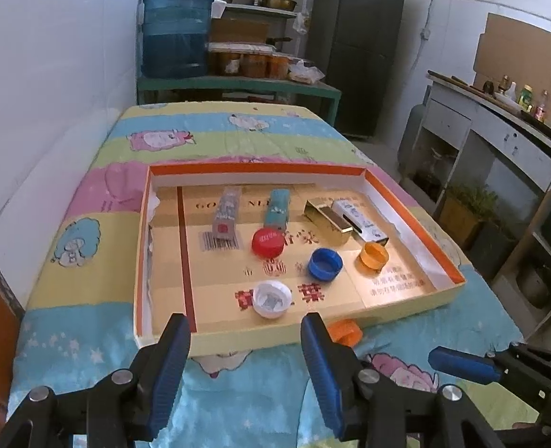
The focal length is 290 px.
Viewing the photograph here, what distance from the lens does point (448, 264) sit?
10.63 inches

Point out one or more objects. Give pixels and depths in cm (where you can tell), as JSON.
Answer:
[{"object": "shallow cardboard tray", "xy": [412, 293]}, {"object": "white wall", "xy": [28, 79], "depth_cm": 17.2}, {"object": "gold box", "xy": [327, 219], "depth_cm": 30.5}, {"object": "blue water jug", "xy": [178, 32]}, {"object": "orange cap", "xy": [346, 332], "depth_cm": 18.9}, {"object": "dark fridge", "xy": [360, 51], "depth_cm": 184.5}]

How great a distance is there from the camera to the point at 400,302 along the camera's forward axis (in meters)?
0.213

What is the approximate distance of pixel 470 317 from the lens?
0.252 m

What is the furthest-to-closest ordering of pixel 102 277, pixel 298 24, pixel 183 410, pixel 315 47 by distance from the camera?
1. pixel 315 47
2. pixel 298 24
3. pixel 102 277
4. pixel 183 410

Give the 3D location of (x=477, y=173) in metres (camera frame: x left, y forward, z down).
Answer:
(-1.089, 1.270, -0.287)

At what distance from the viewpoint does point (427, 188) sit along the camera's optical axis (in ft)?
4.871

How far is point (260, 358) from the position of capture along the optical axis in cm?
18.7

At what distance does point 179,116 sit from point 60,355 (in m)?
0.551

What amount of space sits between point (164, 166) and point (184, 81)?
0.782 metres

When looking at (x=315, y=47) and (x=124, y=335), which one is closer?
(x=124, y=335)

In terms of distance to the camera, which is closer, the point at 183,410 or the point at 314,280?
the point at 183,410

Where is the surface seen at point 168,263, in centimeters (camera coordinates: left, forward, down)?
(9.1, 23.6, 3.3)

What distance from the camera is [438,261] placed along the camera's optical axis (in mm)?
284

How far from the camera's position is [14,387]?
117 mm

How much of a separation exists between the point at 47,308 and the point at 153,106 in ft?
2.009

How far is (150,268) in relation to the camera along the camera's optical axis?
0.744 ft

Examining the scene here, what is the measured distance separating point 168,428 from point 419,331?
218 millimetres
